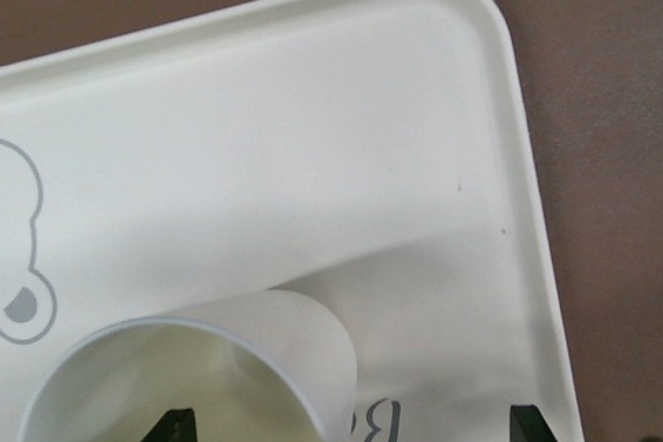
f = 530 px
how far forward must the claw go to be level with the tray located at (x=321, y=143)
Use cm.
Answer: Roughly 3.9 centimetres.
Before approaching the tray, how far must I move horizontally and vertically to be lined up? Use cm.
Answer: 1.3 centimetres to the left and 8.4 centimetres up in the gripper's own frame.
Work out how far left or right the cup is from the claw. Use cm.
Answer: 7.0 centimetres to the left, more or less.
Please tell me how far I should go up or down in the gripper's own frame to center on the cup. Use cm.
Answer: I'd say 1.1 centimetres up.
